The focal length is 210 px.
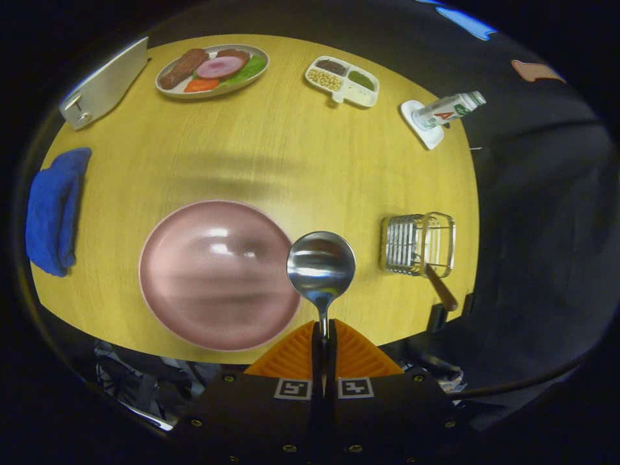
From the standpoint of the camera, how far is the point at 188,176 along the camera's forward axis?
244 millimetres

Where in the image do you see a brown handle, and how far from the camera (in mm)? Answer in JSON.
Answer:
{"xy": [442, 288], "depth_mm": 192}

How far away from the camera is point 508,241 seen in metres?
0.603

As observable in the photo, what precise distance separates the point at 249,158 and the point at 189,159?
0.088 m

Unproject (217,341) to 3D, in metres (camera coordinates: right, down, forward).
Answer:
(-0.124, 0.159, 0.220)

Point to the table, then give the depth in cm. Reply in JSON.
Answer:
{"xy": [270, 148], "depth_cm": 28.7}

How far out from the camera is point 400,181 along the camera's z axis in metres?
0.369

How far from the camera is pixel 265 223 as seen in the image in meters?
0.257

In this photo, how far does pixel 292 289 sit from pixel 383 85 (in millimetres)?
567

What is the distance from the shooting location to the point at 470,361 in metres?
0.726

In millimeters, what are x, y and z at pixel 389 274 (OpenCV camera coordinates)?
(141, 84, 350)

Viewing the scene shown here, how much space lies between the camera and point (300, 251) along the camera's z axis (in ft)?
0.419

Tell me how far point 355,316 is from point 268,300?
156 millimetres

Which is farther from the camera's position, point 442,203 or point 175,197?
point 442,203

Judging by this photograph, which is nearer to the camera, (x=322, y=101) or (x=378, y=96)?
(x=322, y=101)

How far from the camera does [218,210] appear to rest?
238mm

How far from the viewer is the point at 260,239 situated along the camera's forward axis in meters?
0.260

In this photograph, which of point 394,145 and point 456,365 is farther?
point 456,365

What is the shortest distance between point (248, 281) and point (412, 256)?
0.233 metres
